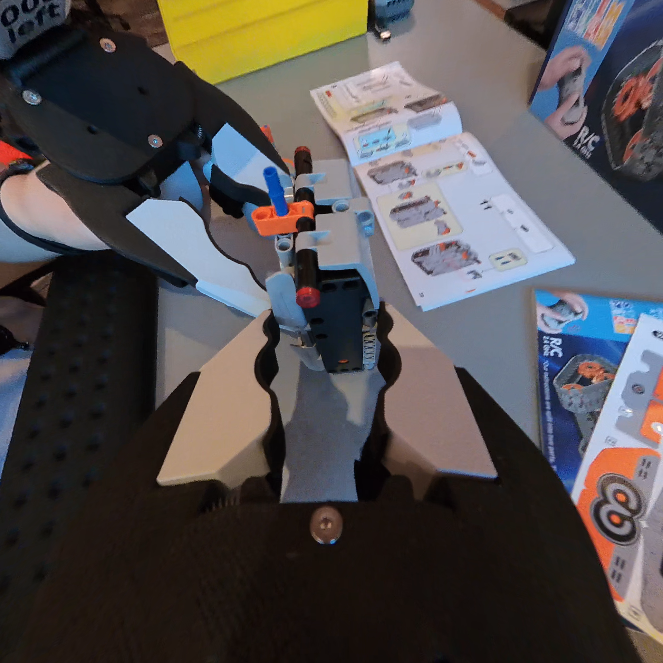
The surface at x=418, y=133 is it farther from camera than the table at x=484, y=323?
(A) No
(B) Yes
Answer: (B)
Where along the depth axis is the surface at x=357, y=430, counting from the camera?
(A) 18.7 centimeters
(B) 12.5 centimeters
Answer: (A)
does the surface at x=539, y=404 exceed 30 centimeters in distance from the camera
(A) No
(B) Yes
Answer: (A)
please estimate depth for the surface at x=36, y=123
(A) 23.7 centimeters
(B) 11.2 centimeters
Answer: (B)
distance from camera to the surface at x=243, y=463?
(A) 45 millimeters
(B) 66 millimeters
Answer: (B)
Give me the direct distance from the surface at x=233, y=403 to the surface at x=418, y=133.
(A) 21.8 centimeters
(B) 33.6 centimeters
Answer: (B)
